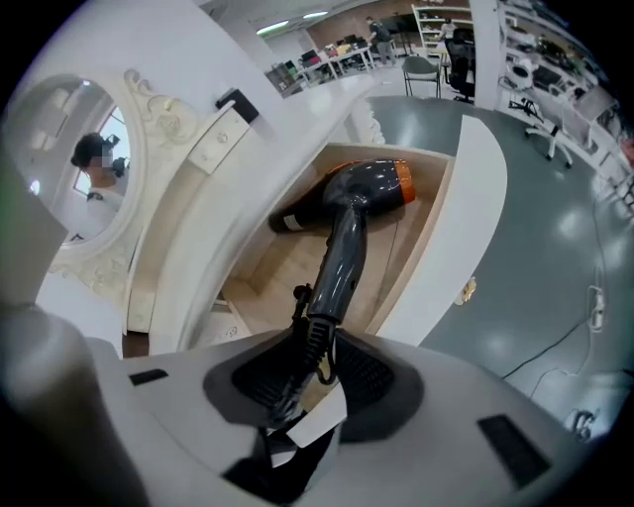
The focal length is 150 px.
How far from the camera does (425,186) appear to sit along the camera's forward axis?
0.552 feet

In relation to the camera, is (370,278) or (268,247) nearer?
(370,278)

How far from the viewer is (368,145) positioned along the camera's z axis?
177 millimetres

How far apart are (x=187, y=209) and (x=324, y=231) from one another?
399 millimetres

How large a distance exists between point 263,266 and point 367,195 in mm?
240

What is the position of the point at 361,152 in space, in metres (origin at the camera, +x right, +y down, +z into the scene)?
(0.068, -0.157, 0.192)

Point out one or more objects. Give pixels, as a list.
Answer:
- open drawer (478, 229)

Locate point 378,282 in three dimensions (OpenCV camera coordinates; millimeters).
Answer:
(85, 34, 192)

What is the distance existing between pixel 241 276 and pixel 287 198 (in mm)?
188

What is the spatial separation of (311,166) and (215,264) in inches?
10.36

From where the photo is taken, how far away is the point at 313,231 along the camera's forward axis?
0.894 feet

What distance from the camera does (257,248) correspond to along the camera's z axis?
29.6 cm

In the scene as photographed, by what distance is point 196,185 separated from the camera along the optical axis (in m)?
0.335

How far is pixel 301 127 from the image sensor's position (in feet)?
0.554

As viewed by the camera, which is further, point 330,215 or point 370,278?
point 370,278

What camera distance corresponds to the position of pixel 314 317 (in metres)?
0.115

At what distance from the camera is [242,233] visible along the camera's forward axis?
0.532ft

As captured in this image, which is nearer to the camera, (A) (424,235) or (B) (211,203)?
(A) (424,235)
